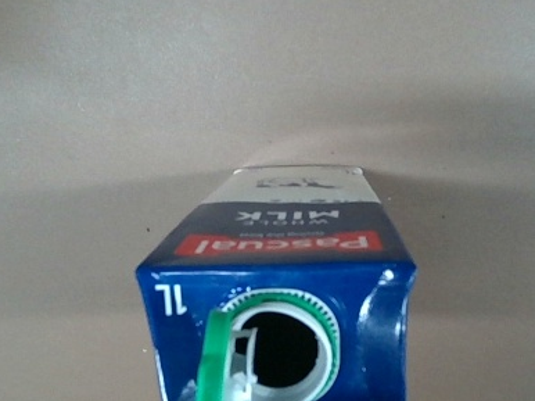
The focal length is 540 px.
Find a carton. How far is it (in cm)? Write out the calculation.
Position in the image: (279, 280)
Opposite edges: (154, 347), (406, 347)
Size in pixels = 406 - 154 = 252 px
Real size ≈ 6.5 cm
Distance from the camera = focal length * real size / size in pixels = 540 * 6.5 / 252 = 13.9 cm
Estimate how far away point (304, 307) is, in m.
0.132
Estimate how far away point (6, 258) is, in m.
0.337
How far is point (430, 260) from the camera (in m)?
0.330
